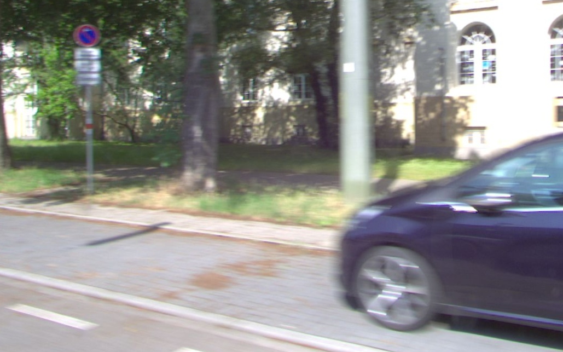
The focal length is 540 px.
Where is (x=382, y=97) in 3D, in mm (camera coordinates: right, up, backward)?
(5437, 4011, -28105)

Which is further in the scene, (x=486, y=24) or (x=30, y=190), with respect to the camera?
(x=486, y=24)

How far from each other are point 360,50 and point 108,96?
3693 centimetres

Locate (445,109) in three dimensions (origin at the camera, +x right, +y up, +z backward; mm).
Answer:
(6114, 2371, -19343)

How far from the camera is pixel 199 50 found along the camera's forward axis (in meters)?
10.4

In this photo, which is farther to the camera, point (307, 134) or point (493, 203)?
point (307, 134)

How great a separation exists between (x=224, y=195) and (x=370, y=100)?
3.32 metres

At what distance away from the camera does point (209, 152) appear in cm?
1057

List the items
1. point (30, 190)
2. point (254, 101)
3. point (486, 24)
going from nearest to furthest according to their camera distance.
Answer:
point (30, 190) < point (486, 24) < point (254, 101)

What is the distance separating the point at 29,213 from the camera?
9876 millimetres

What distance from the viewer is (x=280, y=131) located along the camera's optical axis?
32387mm

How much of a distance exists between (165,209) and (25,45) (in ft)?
51.5

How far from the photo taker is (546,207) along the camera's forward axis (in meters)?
4.47

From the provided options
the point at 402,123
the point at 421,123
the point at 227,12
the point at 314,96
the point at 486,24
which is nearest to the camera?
the point at 227,12

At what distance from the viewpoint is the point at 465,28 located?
1907 centimetres

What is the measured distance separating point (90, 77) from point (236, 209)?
15.3 feet

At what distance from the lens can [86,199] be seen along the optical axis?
35.8 ft

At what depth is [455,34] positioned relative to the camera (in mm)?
19082

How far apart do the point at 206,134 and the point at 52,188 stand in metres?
3.71

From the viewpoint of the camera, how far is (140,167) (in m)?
16.5

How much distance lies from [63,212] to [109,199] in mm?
1138

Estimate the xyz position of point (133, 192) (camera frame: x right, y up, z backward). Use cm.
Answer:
(-278, -29, -1083)

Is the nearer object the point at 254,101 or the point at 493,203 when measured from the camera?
the point at 493,203
